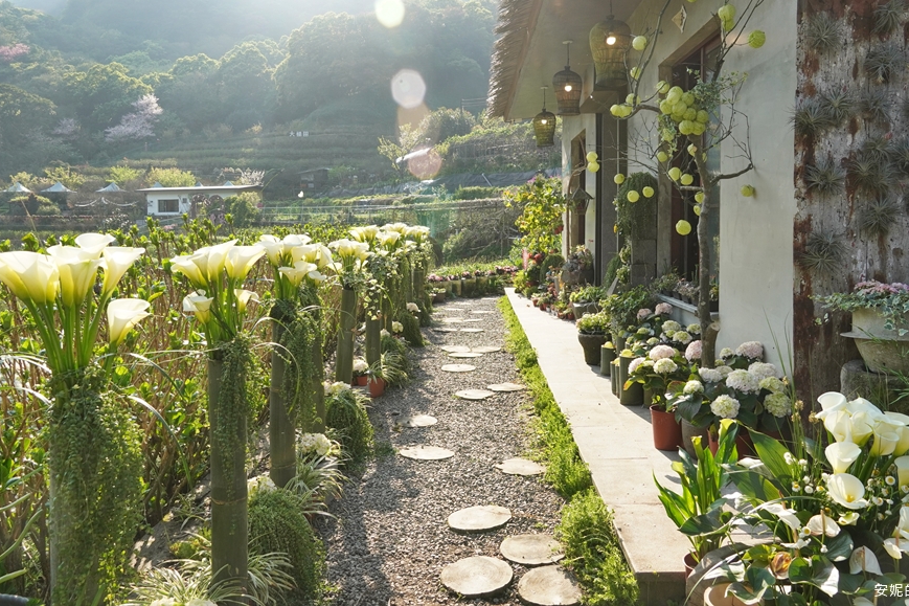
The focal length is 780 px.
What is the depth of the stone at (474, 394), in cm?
617.3
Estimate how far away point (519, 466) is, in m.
4.20
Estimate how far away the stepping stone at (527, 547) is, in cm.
315.1
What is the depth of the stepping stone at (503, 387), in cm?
621.5
